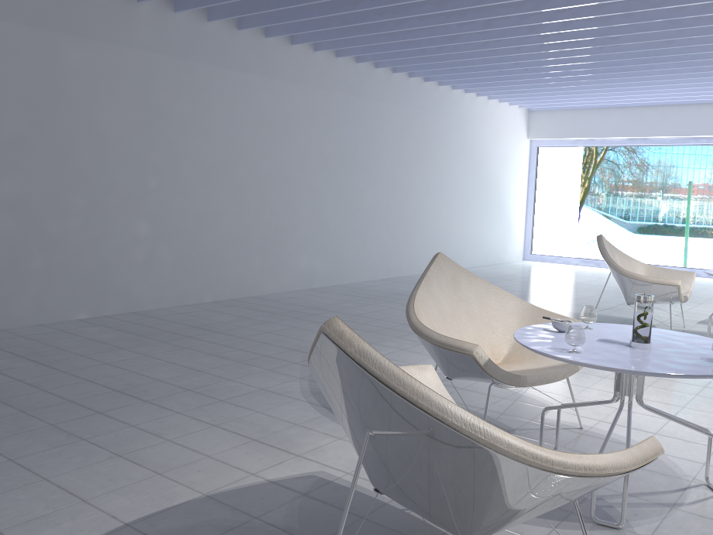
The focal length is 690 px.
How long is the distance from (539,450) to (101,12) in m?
4.92

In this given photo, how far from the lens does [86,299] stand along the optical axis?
527cm

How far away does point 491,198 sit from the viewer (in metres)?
10.4

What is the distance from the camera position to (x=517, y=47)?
22.2 feet

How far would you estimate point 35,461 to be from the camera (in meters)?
2.56

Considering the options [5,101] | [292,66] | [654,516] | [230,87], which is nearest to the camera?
[654,516]

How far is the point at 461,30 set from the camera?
5.98 metres

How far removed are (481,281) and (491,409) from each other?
0.64 meters

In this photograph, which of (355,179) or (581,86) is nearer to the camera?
(355,179)

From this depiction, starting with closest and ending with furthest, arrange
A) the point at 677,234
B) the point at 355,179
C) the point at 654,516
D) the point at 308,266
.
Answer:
the point at 654,516
the point at 308,266
the point at 355,179
the point at 677,234

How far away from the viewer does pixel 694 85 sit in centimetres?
836

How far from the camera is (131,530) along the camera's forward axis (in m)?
2.08

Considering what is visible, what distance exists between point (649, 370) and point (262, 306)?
4.33 metres

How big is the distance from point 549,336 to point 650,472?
70 centimetres

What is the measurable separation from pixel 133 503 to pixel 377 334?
2.99 m

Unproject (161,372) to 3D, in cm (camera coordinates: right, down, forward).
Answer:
(-109, 59, 383)

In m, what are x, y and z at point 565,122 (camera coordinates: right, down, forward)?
(3.30, -2.28, 10.81)

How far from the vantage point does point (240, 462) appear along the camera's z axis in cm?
262

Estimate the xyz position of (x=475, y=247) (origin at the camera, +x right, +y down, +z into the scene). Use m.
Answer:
(1.77, -0.30, 10.17)

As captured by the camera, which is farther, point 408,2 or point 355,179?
point 355,179

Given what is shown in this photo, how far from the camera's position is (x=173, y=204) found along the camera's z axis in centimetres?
582

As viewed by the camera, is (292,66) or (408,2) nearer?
(408,2)

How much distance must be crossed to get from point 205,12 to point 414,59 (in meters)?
2.53
